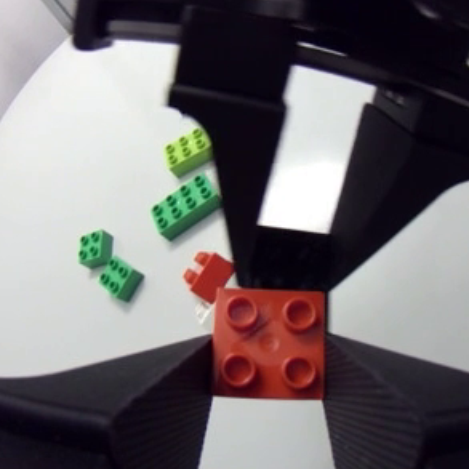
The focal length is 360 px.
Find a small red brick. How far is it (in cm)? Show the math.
Position in the image: (205, 272)
Edge pixels: (194, 294), (220, 256)
Apparent size = √((220 − 194)² + (294 − 256)²) = 46 px
Physical size ≈ 3.2 cm
Depth = focal length × physical size / apparent size = 360 × 3.2 / 46 = 25.0 cm
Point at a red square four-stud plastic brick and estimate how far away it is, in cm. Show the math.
Position in the image: (268, 336)
Edge pixels: (265, 397), (272, 290)
Apparent size = √((272 − 265)² + (397 − 290)²) = 107 px
Physical size ≈ 3.1 cm
Depth = focal length × physical size / apparent size = 360 × 3.1 / 107 = 10.4 cm
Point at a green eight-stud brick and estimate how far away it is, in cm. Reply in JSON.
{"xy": [184, 207], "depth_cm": 32.1}
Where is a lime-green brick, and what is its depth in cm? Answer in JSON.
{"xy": [189, 149], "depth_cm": 34.5}
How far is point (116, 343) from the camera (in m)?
0.313
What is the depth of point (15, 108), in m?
0.627
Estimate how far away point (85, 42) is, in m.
0.080
